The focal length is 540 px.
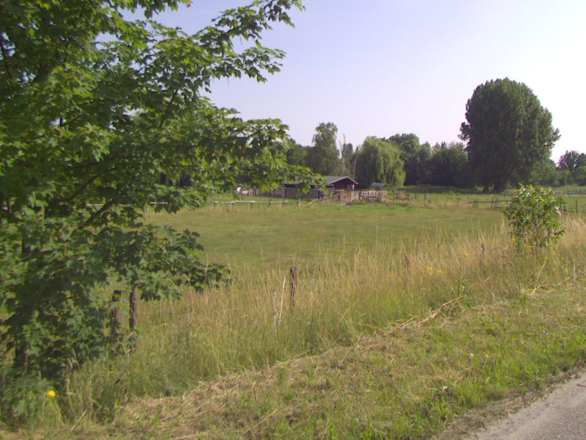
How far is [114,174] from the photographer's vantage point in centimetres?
545

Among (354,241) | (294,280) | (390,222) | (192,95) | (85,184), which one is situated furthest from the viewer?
(390,222)

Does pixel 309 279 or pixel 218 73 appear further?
pixel 309 279

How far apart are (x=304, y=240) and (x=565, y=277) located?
70.1 ft

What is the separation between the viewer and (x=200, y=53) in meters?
5.33

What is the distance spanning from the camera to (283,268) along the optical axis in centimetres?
1990

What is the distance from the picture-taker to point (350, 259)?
21.3 m

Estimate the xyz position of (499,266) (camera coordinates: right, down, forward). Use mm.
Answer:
(3170, 677, 8539)

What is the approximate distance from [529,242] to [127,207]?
21.7 ft

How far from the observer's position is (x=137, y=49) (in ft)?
14.7

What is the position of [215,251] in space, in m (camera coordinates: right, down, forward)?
(-3.76, 1.44, 26.29)

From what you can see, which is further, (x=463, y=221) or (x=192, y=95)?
(x=463, y=221)

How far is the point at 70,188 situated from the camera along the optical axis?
6303 millimetres

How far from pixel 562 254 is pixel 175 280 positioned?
11.4 m

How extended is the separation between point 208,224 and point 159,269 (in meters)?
20.0

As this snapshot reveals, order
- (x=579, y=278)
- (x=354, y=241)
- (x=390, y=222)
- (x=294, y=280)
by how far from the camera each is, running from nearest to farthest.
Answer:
(x=579, y=278)
(x=294, y=280)
(x=354, y=241)
(x=390, y=222)

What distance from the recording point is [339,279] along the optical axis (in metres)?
17.2

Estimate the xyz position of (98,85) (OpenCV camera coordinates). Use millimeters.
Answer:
(-1616, -1069, 4415)

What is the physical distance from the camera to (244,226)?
39.6 metres

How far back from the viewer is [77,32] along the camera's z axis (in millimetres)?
4427

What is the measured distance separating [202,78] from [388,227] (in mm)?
34500

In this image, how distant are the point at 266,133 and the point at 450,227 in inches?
1476

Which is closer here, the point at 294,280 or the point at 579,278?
the point at 579,278
